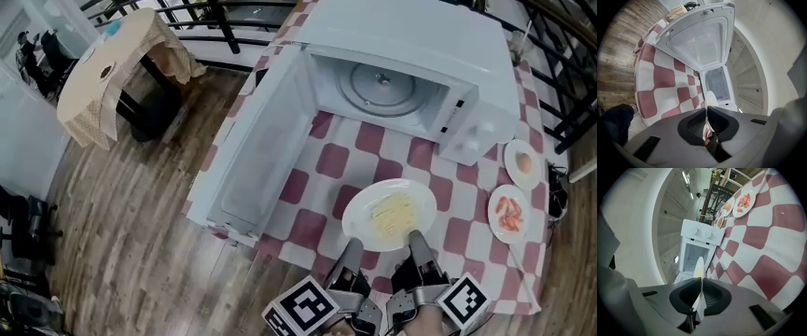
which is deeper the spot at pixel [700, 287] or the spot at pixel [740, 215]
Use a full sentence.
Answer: Of the spot at pixel [700, 287] and the spot at pixel [740, 215], the more remote from the camera is the spot at pixel [740, 215].
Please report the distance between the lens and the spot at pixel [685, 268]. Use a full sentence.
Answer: In this image, the depth of the spot at pixel [685, 268] is roughly 0.494 m.
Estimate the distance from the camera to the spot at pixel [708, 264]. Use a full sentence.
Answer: The distance between the lens and the spot at pixel [708, 264] is 0.395 m.
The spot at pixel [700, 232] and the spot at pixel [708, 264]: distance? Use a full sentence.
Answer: The direct distance between the spot at pixel [700, 232] and the spot at pixel [708, 264] works out to 0.254 m.
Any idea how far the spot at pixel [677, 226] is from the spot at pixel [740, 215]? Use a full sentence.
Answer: The distance from the spot at pixel [677, 226] to the spot at pixel [740, 215] is 3.941 m.
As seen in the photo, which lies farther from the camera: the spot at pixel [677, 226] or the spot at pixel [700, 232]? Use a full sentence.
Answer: Between the spot at pixel [677, 226] and the spot at pixel [700, 232], the greater distance from the camera belongs to the spot at pixel [677, 226].
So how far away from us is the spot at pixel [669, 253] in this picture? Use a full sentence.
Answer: From the lens, the spot at pixel [669, 253] is about 3.215 m away.
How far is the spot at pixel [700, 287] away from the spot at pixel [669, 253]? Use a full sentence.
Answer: The vector from the spot at pixel [700, 287] to the spot at pixel [669, 253] has a length of 3.888 m.
